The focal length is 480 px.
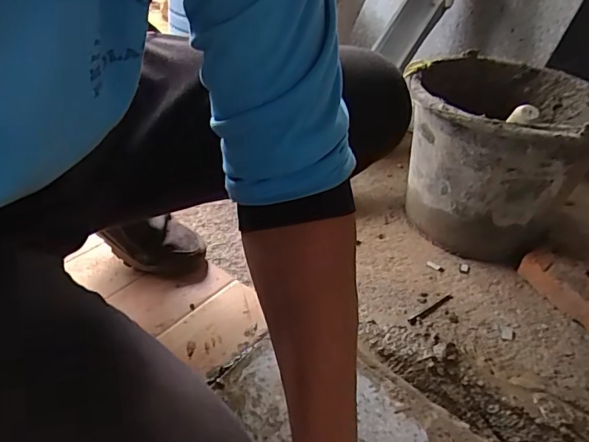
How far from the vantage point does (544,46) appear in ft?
3.40

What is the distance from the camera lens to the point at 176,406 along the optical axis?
25.7 cm

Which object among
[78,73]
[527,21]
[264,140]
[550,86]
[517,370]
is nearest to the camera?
[78,73]

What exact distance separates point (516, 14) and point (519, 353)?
0.78m

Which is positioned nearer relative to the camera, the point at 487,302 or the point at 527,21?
the point at 487,302

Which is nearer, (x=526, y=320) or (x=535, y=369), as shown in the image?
(x=535, y=369)

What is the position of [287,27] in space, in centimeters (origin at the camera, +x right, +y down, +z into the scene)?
(-0.5, -11.5, 28.1)

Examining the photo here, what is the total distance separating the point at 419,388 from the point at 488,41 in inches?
33.90

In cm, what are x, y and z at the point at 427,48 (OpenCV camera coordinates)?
(32.4, -42.2, 117.9)

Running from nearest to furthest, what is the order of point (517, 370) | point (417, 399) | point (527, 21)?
point (417, 399) → point (517, 370) → point (527, 21)

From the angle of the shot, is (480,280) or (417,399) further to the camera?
(480,280)

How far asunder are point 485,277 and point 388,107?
0.42m

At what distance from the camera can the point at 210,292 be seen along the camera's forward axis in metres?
0.67

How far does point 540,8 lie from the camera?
1049 millimetres

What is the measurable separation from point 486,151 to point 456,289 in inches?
8.75

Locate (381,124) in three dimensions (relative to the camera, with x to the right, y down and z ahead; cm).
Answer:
(9.4, -10.4, 52.2)

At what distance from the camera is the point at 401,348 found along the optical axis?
2.071 feet

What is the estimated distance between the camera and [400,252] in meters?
0.84

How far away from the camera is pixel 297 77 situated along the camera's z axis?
11.79 inches

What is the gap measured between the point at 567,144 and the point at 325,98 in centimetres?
49.1

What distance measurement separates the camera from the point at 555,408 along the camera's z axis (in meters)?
0.57

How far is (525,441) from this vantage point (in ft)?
1.81

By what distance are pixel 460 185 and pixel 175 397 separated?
612 millimetres
